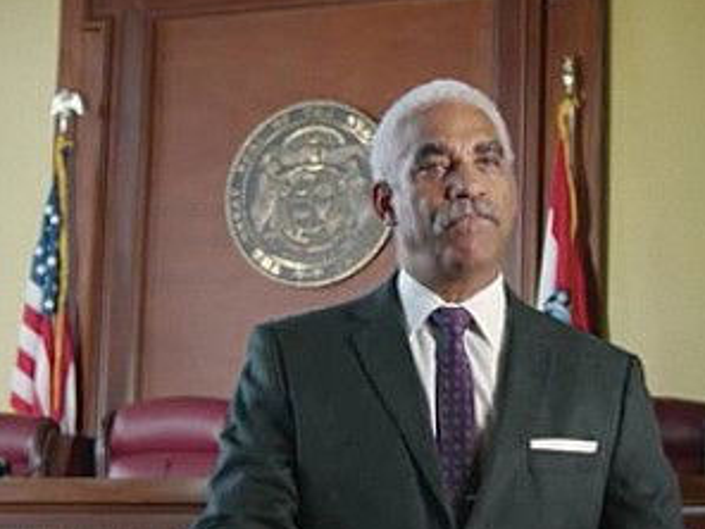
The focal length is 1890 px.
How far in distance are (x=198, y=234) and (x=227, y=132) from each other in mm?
392

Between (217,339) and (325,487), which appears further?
(217,339)

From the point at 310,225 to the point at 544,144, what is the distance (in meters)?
0.95

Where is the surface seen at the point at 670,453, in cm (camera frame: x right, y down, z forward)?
(90, 53, 528)

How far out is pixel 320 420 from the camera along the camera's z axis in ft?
7.06

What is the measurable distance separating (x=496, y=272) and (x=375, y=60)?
466cm

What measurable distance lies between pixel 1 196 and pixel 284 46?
1264 millimetres

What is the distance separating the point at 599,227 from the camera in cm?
641

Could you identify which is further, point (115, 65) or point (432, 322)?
point (115, 65)

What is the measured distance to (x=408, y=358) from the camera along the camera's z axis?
86.2 inches

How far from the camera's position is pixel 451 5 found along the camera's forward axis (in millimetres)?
6749

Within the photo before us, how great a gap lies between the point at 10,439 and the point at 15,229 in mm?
1546

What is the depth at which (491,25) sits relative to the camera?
666 centimetres

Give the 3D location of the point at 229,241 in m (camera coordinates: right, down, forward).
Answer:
(-0.45, -0.08, 6.98)

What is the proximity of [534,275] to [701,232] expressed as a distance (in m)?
0.59

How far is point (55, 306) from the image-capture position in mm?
6946

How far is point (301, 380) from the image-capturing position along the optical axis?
2179mm

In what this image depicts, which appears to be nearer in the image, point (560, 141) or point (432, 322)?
point (432, 322)

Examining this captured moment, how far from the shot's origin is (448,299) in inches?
88.1

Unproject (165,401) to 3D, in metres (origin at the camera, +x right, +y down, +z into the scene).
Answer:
(-0.58, 0.42, 5.92)

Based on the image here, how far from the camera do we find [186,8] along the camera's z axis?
7.16 meters
